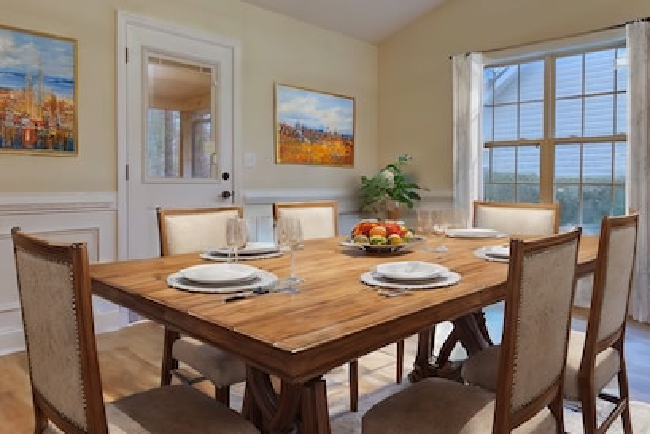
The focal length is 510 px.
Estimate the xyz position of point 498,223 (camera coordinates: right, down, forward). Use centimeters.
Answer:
(98, 4, 280)

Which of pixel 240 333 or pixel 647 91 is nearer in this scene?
pixel 240 333

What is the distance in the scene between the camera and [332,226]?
289cm

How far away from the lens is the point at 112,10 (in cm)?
346

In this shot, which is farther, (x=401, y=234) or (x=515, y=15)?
(x=515, y=15)

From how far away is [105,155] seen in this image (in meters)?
3.52

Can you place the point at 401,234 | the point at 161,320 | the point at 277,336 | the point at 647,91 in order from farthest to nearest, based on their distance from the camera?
the point at 647,91 → the point at 401,234 → the point at 161,320 → the point at 277,336

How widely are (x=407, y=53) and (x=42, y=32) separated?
10.0 ft

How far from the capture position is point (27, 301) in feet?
4.52

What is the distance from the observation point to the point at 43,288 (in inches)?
49.9

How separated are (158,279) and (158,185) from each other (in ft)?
7.25

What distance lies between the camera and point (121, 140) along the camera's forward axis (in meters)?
3.55

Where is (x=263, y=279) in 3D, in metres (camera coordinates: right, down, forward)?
(-0.18, 0.18, 1.58)

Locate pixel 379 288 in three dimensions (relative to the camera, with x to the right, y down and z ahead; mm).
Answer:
(161, 205, 1480)

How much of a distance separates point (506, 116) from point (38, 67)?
3.51m

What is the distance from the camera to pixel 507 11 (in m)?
4.11

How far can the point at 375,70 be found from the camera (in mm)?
5157

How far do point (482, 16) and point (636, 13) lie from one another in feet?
4.19

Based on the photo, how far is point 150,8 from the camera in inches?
142

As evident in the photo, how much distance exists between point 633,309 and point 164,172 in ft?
11.4

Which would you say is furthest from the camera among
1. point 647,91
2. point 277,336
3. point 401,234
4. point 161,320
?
point 647,91

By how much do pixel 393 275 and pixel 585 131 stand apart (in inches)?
122

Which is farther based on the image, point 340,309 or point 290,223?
point 290,223
